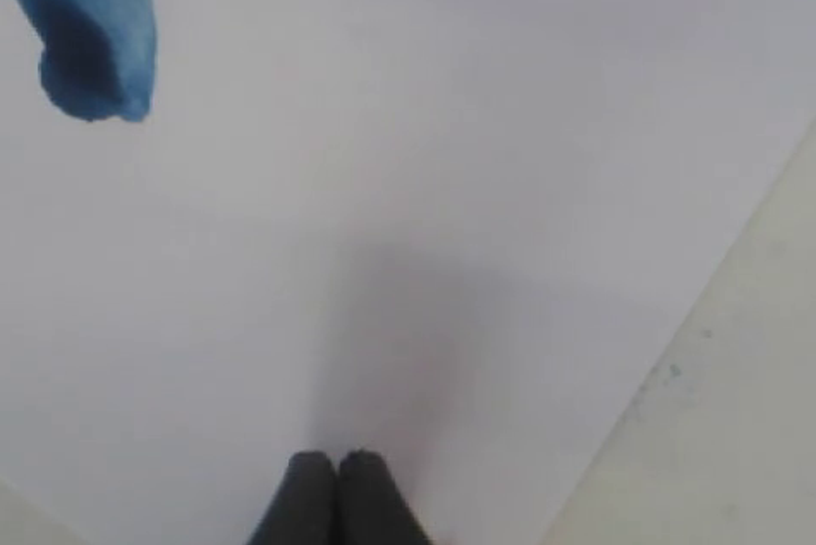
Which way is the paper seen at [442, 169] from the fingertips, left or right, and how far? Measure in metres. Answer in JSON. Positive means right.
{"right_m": 0.018}
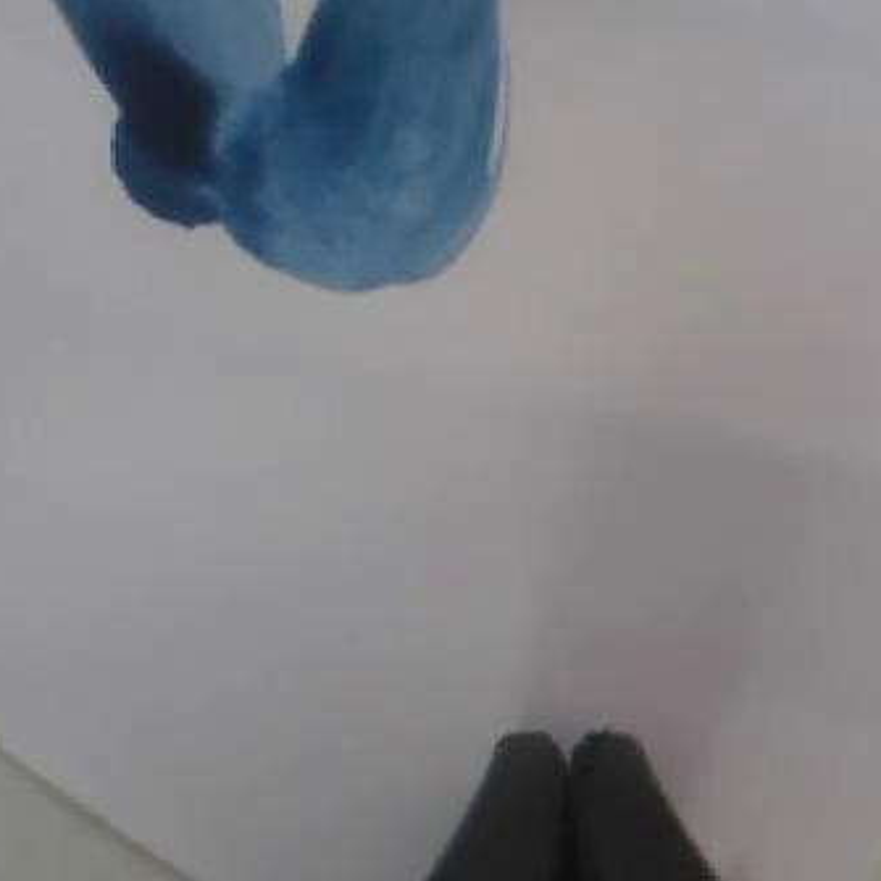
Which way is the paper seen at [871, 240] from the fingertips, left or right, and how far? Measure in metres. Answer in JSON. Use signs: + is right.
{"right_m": 0.033}
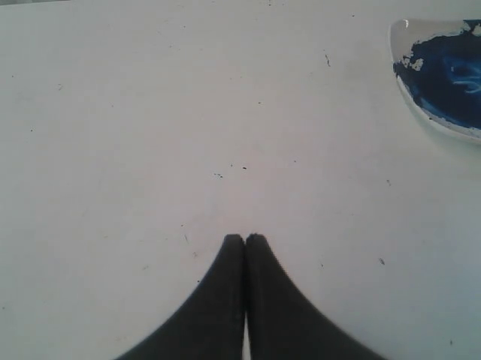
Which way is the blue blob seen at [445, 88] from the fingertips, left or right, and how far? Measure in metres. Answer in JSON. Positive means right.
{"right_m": 0.201}
